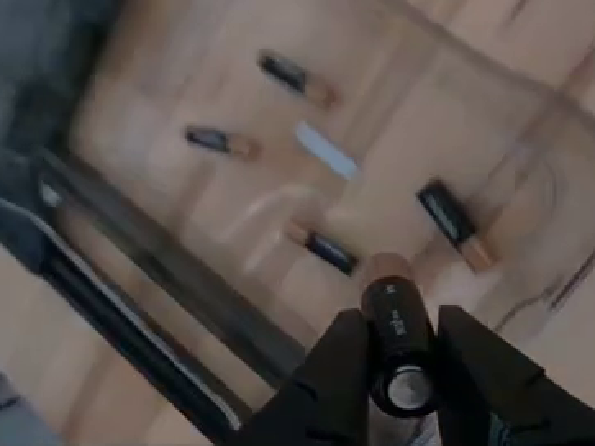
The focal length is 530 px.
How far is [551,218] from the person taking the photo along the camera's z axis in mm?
233

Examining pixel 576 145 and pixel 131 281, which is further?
pixel 131 281

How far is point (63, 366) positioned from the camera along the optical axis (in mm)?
378

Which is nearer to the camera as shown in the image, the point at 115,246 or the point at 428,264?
the point at 428,264

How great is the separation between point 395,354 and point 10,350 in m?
0.393

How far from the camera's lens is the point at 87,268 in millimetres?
343

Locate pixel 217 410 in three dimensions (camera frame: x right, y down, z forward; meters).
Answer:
(-0.045, 0.107, 0.302)

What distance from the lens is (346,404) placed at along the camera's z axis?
6.6 cm

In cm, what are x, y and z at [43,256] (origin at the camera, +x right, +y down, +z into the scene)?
(-16.0, 2.2, 34.6)

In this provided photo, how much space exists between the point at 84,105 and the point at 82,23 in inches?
2.08

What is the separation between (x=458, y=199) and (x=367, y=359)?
18.1cm

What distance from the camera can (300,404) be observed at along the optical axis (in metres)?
0.066

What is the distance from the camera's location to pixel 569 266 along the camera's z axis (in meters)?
0.231

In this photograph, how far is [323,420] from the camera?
6.2 cm

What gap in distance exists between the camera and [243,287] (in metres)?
0.308

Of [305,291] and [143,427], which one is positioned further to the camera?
[143,427]

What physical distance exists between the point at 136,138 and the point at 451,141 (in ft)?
0.624

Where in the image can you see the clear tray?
(576, 158)
